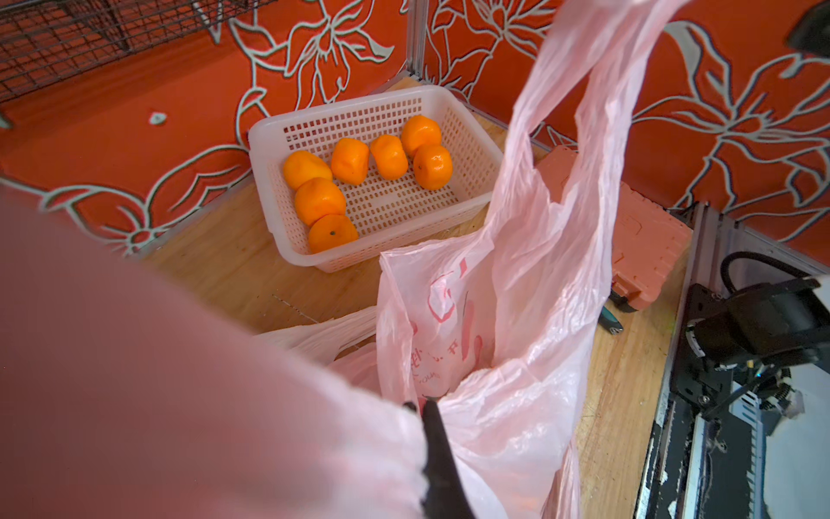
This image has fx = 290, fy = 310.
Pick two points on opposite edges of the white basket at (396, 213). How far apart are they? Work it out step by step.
Actual span ≈ 35.8 cm
Edge pixels: (261, 204), (494, 145)
Span in pixels = √((494 − 261)² + (204 − 145)²) = 240 px
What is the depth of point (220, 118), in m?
0.458
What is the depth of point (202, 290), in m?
0.417
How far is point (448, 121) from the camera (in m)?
0.548
